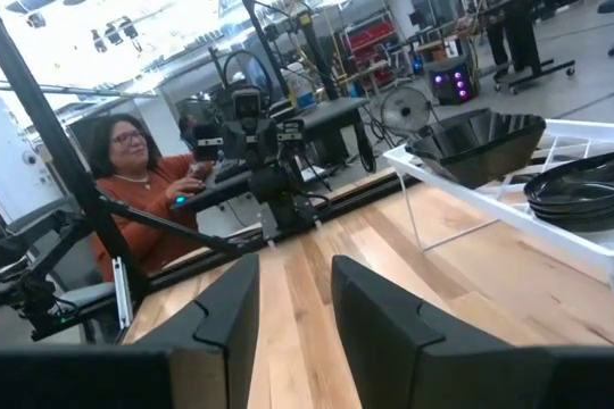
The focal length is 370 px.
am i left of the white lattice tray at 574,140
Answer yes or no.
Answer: Yes
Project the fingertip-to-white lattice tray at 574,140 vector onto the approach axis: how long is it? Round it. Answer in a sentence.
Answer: It's 22 centimetres.
